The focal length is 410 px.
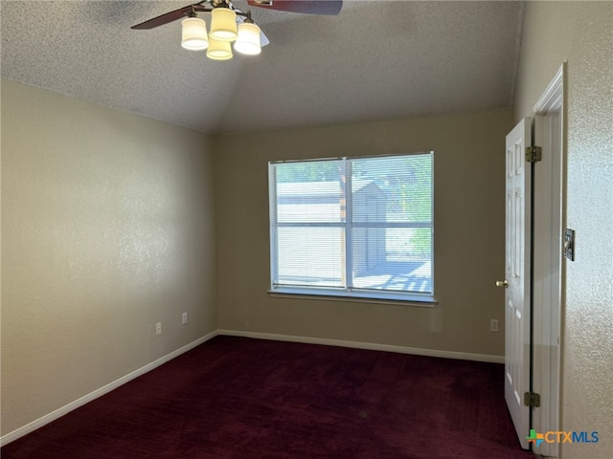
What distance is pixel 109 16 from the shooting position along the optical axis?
261cm

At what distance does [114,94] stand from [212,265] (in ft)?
7.08

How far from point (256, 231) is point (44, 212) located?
221 cm

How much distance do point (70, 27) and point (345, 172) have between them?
2.68 meters

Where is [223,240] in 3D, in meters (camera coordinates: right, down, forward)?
(-0.97, 0.13, 4.84)

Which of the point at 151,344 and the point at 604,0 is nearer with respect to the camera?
the point at 604,0

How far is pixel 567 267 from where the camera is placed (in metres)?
1.62

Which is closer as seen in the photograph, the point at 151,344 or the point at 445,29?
the point at 445,29

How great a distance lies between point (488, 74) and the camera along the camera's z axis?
3.44 metres

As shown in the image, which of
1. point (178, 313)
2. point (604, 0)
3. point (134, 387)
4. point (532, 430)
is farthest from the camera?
point (178, 313)

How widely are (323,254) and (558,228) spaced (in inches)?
101

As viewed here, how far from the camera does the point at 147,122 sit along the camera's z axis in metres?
3.80

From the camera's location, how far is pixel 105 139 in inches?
133

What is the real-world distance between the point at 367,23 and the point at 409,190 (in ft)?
5.43

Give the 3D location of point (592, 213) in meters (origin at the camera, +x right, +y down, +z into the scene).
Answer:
(0.90, -0.05, 1.31)

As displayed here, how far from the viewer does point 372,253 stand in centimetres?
435

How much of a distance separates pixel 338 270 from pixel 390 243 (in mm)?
646

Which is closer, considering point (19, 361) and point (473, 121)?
point (19, 361)

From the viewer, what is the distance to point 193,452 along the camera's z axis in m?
2.52

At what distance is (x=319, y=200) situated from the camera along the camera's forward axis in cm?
452

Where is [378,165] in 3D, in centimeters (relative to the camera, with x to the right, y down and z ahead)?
(74, -65, 425)

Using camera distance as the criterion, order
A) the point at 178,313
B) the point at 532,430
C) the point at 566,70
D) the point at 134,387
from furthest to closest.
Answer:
the point at 178,313 > the point at 134,387 > the point at 532,430 > the point at 566,70

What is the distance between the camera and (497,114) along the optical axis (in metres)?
3.79
